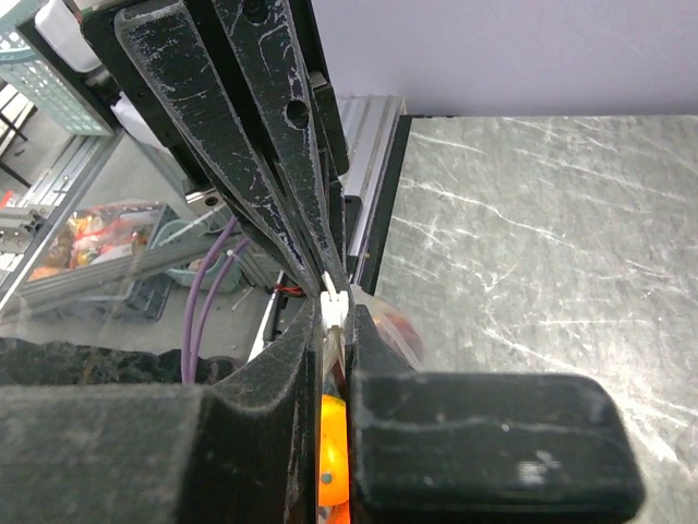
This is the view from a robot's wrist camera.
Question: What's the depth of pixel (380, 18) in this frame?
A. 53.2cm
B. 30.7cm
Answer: A

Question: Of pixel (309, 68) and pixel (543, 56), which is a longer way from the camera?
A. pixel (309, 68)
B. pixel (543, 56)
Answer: B

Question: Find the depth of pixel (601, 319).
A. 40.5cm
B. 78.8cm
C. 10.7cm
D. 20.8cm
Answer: A

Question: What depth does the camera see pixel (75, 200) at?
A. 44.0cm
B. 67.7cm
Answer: B

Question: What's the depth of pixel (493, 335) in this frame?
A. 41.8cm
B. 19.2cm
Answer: A

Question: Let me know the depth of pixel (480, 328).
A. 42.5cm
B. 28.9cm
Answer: A

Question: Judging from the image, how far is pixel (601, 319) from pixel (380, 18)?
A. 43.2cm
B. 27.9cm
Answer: A

